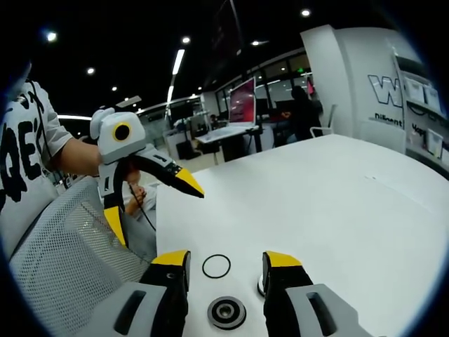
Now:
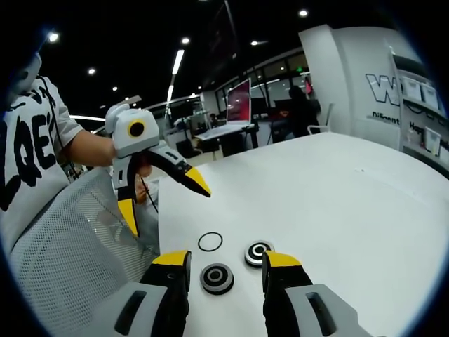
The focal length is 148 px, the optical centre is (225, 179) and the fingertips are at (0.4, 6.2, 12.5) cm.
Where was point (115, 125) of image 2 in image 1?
[100, 129]
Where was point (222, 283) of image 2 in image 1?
[233, 320]
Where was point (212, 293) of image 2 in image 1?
[222, 329]
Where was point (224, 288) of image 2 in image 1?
[235, 324]
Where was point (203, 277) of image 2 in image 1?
[211, 312]
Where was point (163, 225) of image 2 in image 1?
[161, 240]
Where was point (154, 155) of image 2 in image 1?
[142, 159]
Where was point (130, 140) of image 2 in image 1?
[115, 144]
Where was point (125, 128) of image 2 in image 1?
[110, 132]
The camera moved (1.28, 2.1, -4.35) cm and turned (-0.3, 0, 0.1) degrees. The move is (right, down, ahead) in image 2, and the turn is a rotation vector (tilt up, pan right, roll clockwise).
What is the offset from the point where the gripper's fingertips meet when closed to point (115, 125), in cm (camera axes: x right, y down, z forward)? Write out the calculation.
In image 1: (100, 129)
Lens distortion: too large to triangulate
Depth by eye ≈ 16.0 cm
Right of the camera ≈ -16.0 cm
Down from the camera ≈ -7.8 cm
From the fingertips = (right, down, depth) - fingertips = (-16.0, -7.8, 16.0) - (0.4, 6.2, 12.5) = (-16.4, -14.0, 3.5) cm
Between the fingers? no
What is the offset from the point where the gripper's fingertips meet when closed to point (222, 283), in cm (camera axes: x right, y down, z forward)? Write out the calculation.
In image 1: (233, 320)
Lens distortion: too large to triangulate
Depth by eye ≈ 14.6 cm
Right of the camera ≈ -0.5 cm
Down from the camera ≈ 12.5 cm
From the fingertips = (right, down, depth) - fingertips = (-0.5, 12.5, 14.6) - (0.4, 6.2, 12.5) = (-0.9, 6.3, 2.1) cm
Between the fingers? no
